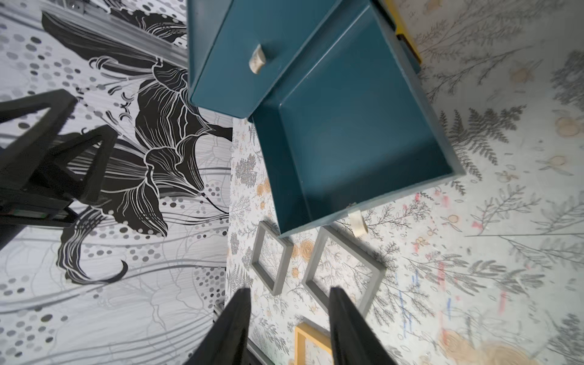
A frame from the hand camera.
the drawer at (276, 24) left-right relation to gripper: Left.
tool tip to the drawer at (276, 24) along axis: 0.154 m.
